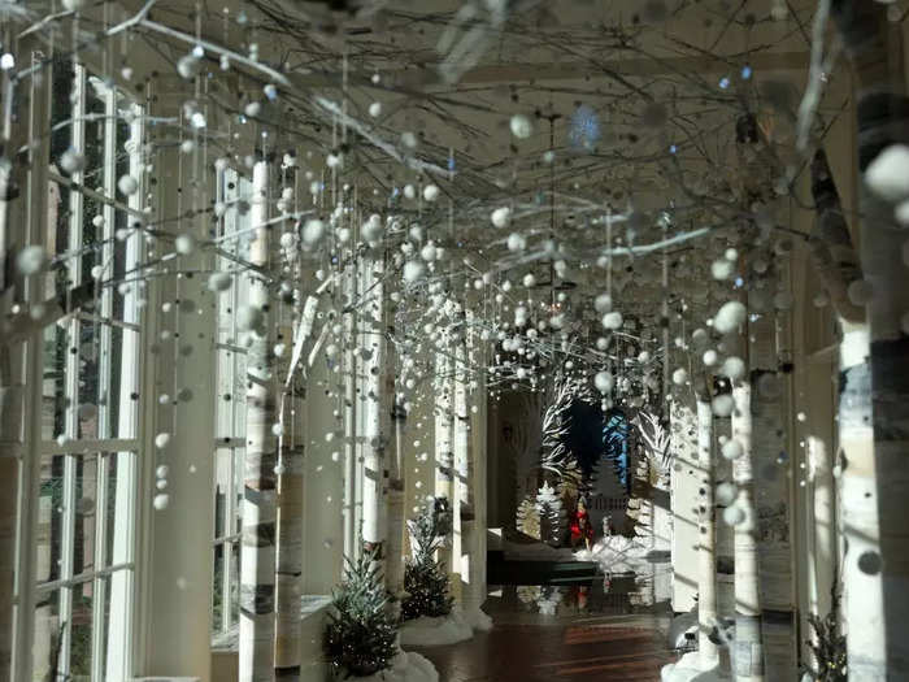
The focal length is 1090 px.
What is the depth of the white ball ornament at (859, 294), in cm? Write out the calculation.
Opposite edges: (860, 278), (860, 306)
True size ≈ 6.4 cm
Apparent size = 306 − 278 = 28 px
Depth = focal length × true size ÷ apparent size = 1090 × 6.4 ÷ 28 = 249.1 cm
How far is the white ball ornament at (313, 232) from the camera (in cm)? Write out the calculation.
Opposite edges: (313, 219), (313, 245)
True size ≈ 6.8 cm
Apparent size = 245 − 219 = 26 px
Depth = focal length × true size ÷ apparent size = 1090 × 6.8 ÷ 26 = 285.1 cm
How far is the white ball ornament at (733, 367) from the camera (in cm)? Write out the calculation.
Opposite edges: (723, 361), (743, 375)
True size ≈ 6.6 cm
Apparent size = √((743 − 723)² + (375 − 361)²) = 24 px
Depth = focal length × true size ÷ apparent size = 1090 × 6.6 ÷ 24 = 299.8 cm
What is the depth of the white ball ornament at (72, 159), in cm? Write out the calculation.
Opposite edges: (72, 147), (72, 174)
True size ≈ 6.7 cm
Apparent size = 174 − 147 = 27 px
Depth = focal length × true size ÷ apparent size = 1090 × 6.7 ÷ 27 = 270.5 cm
